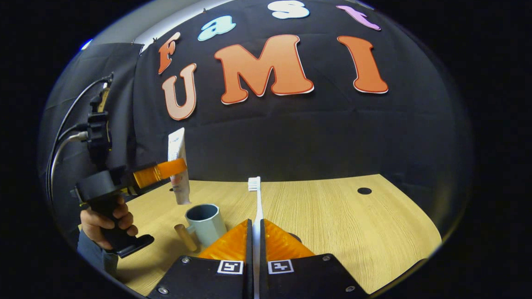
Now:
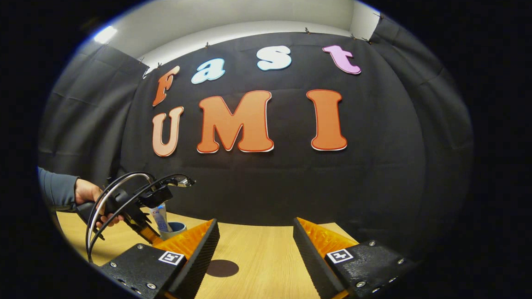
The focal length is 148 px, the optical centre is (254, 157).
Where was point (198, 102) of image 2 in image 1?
[212, 54]
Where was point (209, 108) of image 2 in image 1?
[228, 57]
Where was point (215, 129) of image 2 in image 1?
[240, 76]
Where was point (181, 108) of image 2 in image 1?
[193, 65]
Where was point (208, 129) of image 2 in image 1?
[231, 77]
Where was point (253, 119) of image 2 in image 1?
[284, 61]
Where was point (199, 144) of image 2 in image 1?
[224, 95]
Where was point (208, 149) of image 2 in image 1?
[235, 98]
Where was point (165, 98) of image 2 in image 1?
[171, 62]
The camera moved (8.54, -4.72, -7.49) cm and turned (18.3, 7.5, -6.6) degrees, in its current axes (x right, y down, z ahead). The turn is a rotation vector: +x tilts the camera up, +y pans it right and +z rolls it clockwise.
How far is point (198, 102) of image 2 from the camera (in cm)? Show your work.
Same point in image 1: (212, 54)
Lens distortion: too large to triangulate
Depth by eye ≈ 70.3 cm
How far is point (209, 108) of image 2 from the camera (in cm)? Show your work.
Same point in image 1: (228, 57)
Lens distortion: too large to triangulate
Depth by eye ≈ 67.3 cm
